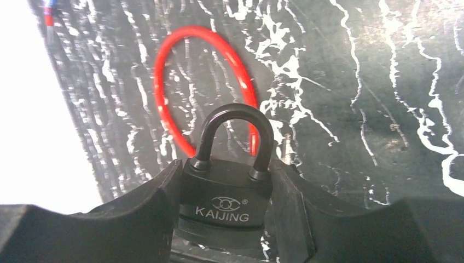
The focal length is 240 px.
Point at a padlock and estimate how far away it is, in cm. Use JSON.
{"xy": [226, 189], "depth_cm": 13.0}
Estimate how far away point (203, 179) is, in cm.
13.1
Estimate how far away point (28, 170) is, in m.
0.584
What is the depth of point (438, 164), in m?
0.190
